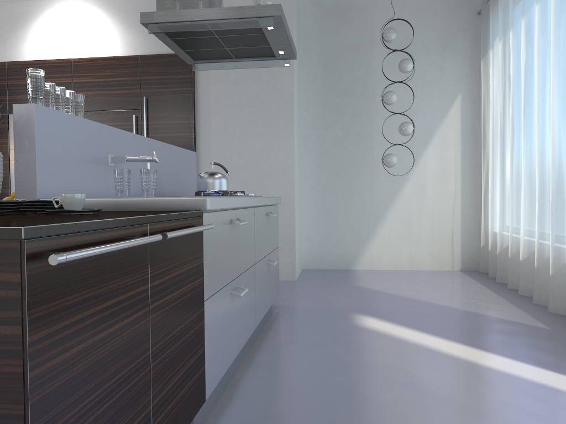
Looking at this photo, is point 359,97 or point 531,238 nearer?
point 531,238

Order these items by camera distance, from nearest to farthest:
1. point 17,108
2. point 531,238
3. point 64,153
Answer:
point 17,108
point 64,153
point 531,238

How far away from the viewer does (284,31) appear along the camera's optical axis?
333 cm

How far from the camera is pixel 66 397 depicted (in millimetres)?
984

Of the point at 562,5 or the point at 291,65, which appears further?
the point at 291,65

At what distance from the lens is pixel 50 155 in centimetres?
211

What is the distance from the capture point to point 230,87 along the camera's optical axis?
5.36m

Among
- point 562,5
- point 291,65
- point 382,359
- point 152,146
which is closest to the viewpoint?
point 382,359

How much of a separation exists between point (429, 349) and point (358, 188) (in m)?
3.37

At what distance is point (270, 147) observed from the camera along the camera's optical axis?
5.32 metres

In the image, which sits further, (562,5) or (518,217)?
(518,217)

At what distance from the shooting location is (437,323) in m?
3.48

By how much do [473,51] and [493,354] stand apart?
424cm

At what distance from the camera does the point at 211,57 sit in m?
3.96

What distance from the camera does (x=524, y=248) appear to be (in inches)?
170

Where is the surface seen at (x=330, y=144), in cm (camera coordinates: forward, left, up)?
(609, -59, 84)

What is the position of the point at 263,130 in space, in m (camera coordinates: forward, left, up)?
(5.32, 0.21, 0.89)

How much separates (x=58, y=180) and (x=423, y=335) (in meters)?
2.34

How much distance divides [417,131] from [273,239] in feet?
9.74

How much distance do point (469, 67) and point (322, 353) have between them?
4.43 metres

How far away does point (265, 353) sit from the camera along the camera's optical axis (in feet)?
9.35

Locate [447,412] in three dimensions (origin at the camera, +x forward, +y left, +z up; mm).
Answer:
(2039, -684, -836)

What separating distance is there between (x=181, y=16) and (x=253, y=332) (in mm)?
2103
